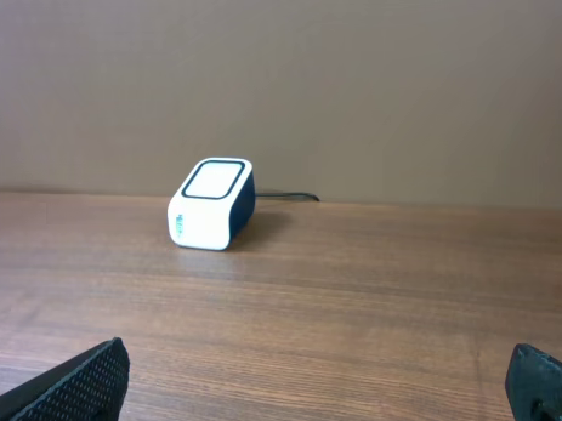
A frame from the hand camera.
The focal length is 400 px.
<question>For alignment with the white barcode scanner, is a left correction of the hand required?</question>
<answer>yes</answer>
<question>Would the hand remain short of the white barcode scanner following a 50 cm forward move along its axis?</question>
<answer>no</answer>
